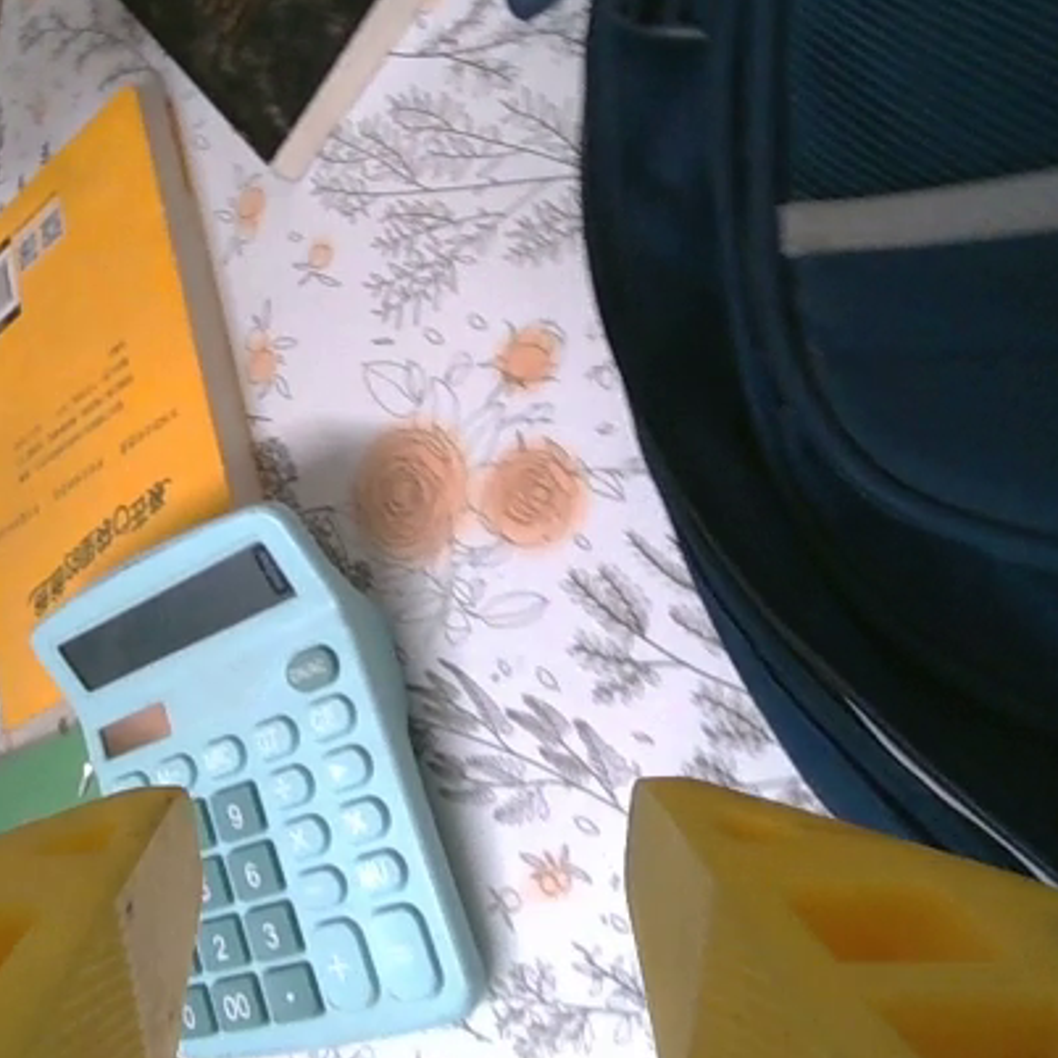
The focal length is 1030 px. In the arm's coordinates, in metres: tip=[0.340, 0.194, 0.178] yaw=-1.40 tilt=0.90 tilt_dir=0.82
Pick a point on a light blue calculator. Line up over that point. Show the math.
Light blue calculator: at (272, 782)
Going straight down, the gripper lands at: (869, 740)
Error right in the image ≈ -0.154 m
Error up in the image ≈ -0.012 m
Image right, in the arm's axes = (cos(yaw), sin(yaw)) = (cos(-1.40), sin(-1.40)) = (0.170, -0.985)
Image up, in the arm's axes = (-sin(yaw), cos(yaw)) = (0.985, 0.170)
Move = error right × image right + error up × image up = -0.154 × (0.170, -0.985) + (-0.012) × (0.985, 0.170) = (-0.038, 0.150) m
New position = tip + move = (0.340, 0.194) + (-0.038, 0.150) = (0.302, 0.344) m
Length of the move = √((-0.038)² + 0.150²) = 0.155 m
Already lined up (within 0.02 m)? 0.155 ≥ 0.02, so no
